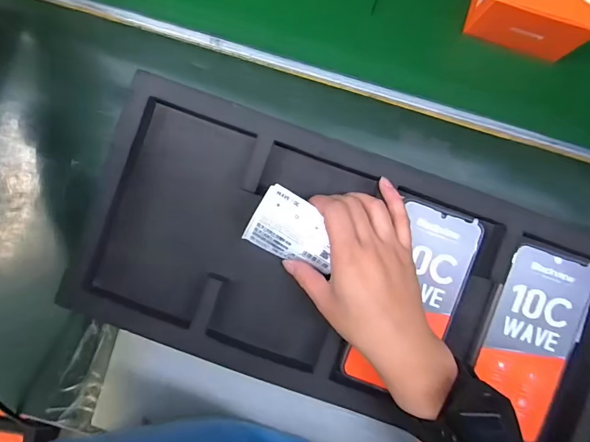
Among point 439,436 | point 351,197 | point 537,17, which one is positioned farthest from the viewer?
point 537,17

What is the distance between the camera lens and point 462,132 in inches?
15.51

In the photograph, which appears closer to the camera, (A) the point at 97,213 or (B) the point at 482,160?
(A) the point at 97,213

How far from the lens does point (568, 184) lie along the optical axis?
1.317 ft

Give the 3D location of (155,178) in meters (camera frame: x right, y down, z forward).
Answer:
(-0.135, -0.041, 0.366)

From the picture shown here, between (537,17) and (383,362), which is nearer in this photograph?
(383,362)

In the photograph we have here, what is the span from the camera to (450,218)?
36.3cm

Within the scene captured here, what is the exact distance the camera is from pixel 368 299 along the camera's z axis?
0.977 feet

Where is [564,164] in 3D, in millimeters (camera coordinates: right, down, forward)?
(263, -56, 403)

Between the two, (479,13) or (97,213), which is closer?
(97,213)

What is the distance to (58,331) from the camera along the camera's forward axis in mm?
366

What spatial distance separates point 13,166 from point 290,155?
0.889ft

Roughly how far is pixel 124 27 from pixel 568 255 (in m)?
0.466

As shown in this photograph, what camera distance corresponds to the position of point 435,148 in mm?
396

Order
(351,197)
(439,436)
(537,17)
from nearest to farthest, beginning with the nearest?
(439,436) < (351,197) < (537,17)

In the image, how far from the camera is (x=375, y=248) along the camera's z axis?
0.311 meters

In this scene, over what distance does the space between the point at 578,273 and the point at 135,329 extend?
1.297 ft

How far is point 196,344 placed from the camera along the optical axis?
34.1 cm

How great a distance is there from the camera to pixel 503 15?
37.2cm

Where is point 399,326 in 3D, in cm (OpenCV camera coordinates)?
(7.6, 7.7, 29.7)

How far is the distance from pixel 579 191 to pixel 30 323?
0.553 meters

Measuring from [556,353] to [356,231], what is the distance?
21.9 cm

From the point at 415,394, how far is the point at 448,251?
0.428 ft
